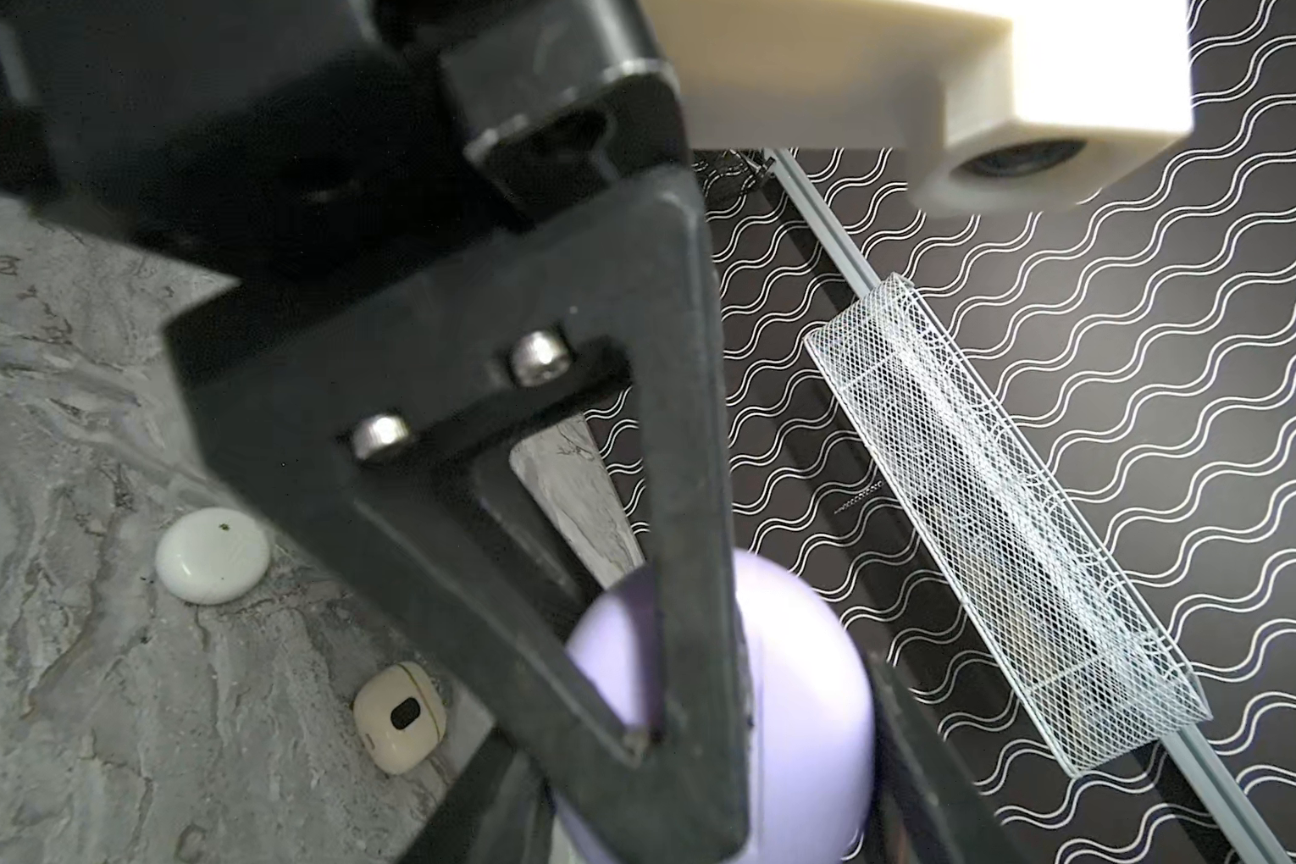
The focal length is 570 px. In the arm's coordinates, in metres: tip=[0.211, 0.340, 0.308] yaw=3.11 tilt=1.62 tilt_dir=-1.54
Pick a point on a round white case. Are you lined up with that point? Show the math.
Round white case: pixel (212, 556)
Where the gripper would land, going straight down: (699, 698)
Offset right in the picture ≈ -0.069 m
Offset up in the picture ≈ 0.179 m
Picture right, in the arm's axes = (cos(yaw), sin(yaw)) = (cos(3.11), sin(3.11)) = (-1.000, 0.032)
Picture up, in the arm's axes = (-sin(yaw), cos(yaw)) = (-0.032, -1.000)
Move = offset right · picture right + offset up · picture up = -0.069 · (-1.000, 0.032) + 0.179 · (-0.032, -1.000) = (0.063, -0.181) m
Goal = tip + move = (0.211, 0.340) + (0.063, -0.181) = (0.274, 0.159) m
Distance to move = √(0.063² + (-0.181)²) = 0.192 m
Lined up (within 0.02 m)? 0.192 ≥ 0.02, so no
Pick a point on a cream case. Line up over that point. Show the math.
Cream case: pixel (400, 717)
Where the gripper would land, going straight down: (699, 698)
Offset right in the picture ≈ 0.062 m (as if seen from straight overhead; perspective puts the point's pixel left of the landing spot)
Offset up in the picture ≈ 0.170 m (as if seen from straight overhead; perspective puts the point's pixel below the landing spot)
Picture right, in the arm's axes = (cos(yaw), sin(yaw)) = (cos(3.11), sin(3.11)) = (-1.000, 0.032)
Picture up, in the arm's axes = (-sin(yaw), cos(yaw)) = (-0.032, -1.000)
Move = offset right · picture right + offset up · picture up = 0.062 · (-1.000, 0.032) + 0.170 · (-0.032, -1.000) = (-0.067, -0.168) m
Goal = tip + move = (0.211, 0.340) + (-0.067, -0.168) = (0.144, 0.172) m
Distance to move = √((-0.067)² + (-0.168)²) = 0.181 m
Lined up before moving (within 0.02 m)? 0.181 ≥ 0.02, so no
